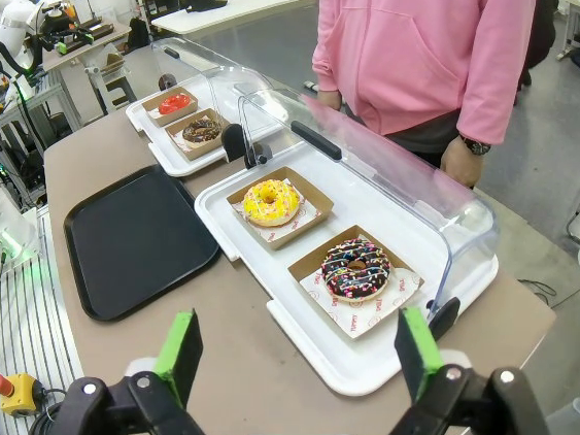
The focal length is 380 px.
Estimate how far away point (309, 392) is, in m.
0.400
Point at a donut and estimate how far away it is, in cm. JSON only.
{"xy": [355, 267], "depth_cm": 48.6}
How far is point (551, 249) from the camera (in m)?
1.307
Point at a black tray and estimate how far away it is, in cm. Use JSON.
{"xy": [137, 238], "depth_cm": 69.0}
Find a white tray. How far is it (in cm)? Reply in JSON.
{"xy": [355, 367], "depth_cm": 41.1}
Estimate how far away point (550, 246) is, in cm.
131.6
